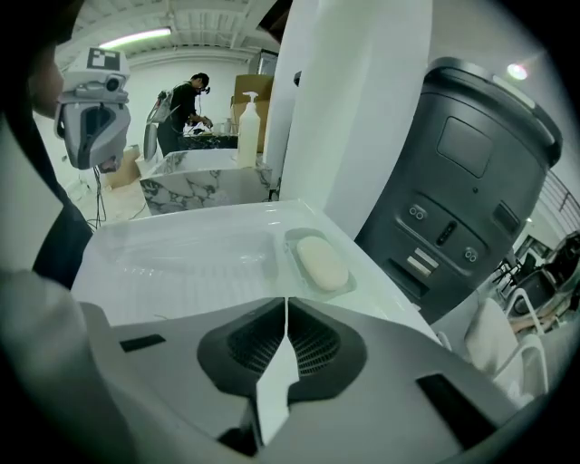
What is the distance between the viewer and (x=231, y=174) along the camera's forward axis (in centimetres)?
42.3

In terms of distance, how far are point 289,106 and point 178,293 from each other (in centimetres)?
126.0

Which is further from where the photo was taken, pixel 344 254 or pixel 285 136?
pixel 285 136

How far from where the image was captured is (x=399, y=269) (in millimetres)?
413

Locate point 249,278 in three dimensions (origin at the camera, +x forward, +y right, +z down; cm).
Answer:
(20.5, -6.5, 7.6)

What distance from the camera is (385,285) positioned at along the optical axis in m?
0.17

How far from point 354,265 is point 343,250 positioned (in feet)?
0.10

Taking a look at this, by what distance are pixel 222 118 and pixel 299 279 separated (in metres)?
1.80

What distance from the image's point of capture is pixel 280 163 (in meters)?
1.09

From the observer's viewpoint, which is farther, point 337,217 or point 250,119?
point 250,119

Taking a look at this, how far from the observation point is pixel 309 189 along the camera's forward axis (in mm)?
314

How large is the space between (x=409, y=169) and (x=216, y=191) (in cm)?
63.1

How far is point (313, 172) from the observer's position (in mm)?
290

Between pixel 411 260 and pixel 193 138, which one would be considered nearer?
pixel 411 260

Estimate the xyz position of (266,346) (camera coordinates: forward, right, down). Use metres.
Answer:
(0.082, -0.018, 0.085)

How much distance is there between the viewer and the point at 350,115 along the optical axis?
6.94 inches

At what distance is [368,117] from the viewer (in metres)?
0.18

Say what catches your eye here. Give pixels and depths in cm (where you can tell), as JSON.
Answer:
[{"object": "soap dish", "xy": [294, 258], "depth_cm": 20.0}, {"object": "dark grey machine", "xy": [470, 180]}, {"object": "sink", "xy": [180, 236], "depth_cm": 18.4}]
